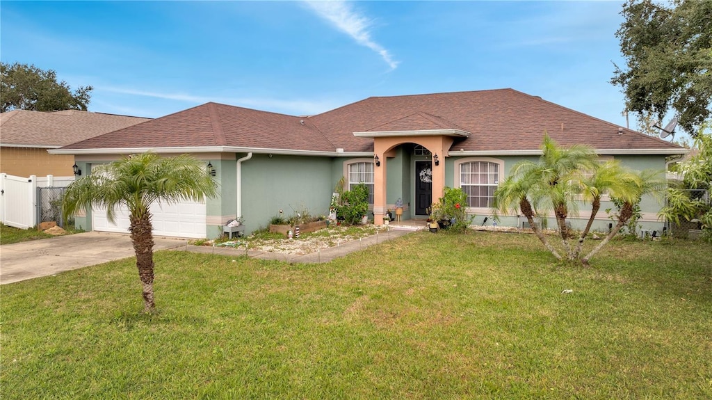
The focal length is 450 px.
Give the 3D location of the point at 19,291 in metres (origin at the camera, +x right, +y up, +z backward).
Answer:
(-5.74, -1.55, -7.62)

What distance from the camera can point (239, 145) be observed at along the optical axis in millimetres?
12805

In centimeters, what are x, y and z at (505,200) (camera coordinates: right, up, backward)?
(310, -1, -924)

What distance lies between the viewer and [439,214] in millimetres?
14367

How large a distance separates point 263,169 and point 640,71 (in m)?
15.0

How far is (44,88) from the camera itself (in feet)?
118

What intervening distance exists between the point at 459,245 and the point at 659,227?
21.8 feet

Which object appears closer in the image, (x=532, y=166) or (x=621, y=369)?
(x=621, y=369)

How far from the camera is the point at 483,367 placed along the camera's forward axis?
4.76m

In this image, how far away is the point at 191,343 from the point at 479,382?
3.35 m

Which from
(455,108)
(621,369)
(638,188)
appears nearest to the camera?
(621,369)

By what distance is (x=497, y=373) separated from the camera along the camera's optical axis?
4.62 meters

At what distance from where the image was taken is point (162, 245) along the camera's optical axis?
12.2 meters

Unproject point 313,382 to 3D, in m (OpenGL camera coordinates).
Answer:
(-0.43, -1.82, -4.45)

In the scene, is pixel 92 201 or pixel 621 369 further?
pixel 92 201

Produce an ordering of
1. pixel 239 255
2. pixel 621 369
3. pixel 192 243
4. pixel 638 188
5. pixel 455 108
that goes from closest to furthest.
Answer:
pixel 621 369, pixel 638 188, pixel 239 255, pixel 192 243, pixel 455 108

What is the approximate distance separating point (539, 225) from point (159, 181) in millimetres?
11998

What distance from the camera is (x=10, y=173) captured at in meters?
18.2

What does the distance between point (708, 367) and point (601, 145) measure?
1053 centimetres

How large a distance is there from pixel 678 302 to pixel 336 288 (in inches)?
214

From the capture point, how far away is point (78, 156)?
1509 cm

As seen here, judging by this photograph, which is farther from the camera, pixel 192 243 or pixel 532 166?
pixel 192 243

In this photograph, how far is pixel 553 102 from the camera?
17.0m
